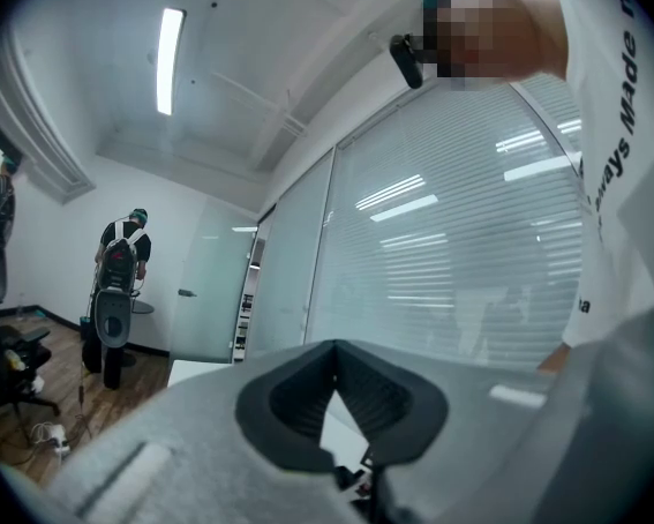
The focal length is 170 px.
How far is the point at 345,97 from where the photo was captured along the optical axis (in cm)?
138.1

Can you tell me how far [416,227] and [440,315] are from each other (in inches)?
12.92

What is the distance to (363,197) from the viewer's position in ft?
2.876

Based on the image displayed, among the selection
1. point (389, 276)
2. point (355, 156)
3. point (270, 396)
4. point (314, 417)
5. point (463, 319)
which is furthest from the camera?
point (355, 156)

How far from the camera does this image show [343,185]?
1.045 metres

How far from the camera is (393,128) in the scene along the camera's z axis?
0.818 metres

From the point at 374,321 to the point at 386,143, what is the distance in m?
0.929

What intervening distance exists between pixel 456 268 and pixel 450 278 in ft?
0.125

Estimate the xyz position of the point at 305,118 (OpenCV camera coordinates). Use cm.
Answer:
(-29.7, -197.4, 196.0)

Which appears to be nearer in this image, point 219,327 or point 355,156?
point 355,156

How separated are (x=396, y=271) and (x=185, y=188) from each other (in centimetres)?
293.1

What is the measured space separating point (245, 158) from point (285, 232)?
2188 millimetres

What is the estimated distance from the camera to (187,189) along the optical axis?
6.634 ft

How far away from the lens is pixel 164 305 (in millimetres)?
1649

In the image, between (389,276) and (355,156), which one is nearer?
(389,276)

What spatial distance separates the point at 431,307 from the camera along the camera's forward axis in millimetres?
514

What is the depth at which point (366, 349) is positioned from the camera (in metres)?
0.089

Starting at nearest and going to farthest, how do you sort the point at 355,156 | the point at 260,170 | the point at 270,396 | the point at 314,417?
the point at 270,396
the point at 314,417
the point at 355,156
the point at 260,170

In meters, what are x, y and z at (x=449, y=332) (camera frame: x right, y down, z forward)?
(0.371, 0.218, 0.449)

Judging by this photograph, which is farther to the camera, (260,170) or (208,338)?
(260,170)

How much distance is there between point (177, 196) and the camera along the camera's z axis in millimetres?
1925

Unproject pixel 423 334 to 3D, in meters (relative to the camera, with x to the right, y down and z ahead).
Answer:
(0.316, 0.238, 0.507)

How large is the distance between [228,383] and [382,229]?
767 millimetres
